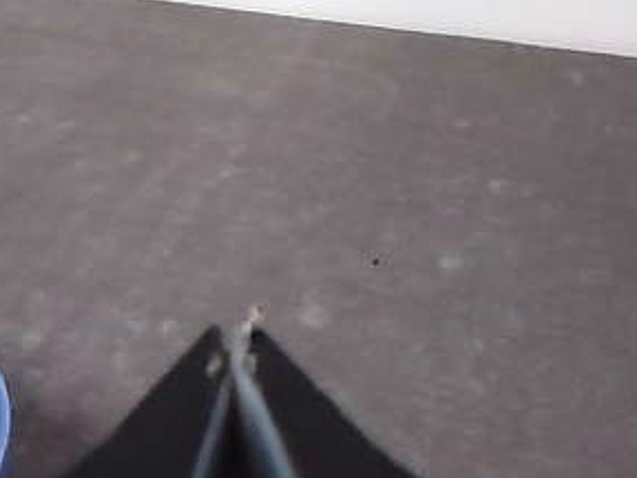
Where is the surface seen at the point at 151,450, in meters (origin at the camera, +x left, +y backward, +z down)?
(0.016, -0.095, 0.020)

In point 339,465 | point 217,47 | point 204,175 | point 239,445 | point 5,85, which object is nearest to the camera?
point 339,465

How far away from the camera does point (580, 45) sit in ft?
2.550

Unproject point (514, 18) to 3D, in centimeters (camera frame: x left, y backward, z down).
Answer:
(-15.1, -77.6, -17.1)

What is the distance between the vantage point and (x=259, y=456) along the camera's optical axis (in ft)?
0.350

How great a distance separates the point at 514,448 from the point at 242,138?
0.946 ft

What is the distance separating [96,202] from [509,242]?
0.246m

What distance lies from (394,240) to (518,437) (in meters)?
0.149

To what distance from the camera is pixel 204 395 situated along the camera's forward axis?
4.26 inches

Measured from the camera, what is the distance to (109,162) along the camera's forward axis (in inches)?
25.07

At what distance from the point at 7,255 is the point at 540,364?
29.5cm

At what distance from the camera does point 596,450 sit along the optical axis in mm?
469

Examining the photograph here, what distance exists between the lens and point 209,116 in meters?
0.686

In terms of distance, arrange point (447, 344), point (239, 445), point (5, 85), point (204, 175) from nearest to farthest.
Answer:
point (239, 445) → point (447, 344) → point (204, 175) → point (5, 85)

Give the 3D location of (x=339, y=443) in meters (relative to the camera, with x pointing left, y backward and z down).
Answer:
(-0.002, -0.099, 0.020)

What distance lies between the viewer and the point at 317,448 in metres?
0.098

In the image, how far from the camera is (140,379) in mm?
491

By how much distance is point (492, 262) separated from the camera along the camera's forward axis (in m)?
0.570

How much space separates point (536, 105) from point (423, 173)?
122 mm

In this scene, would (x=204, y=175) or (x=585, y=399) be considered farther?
(x=204, y=175)

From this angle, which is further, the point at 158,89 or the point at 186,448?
the point at 158,89

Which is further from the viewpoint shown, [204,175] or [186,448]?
[204,175]

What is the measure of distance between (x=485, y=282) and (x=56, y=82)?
1.159 ft
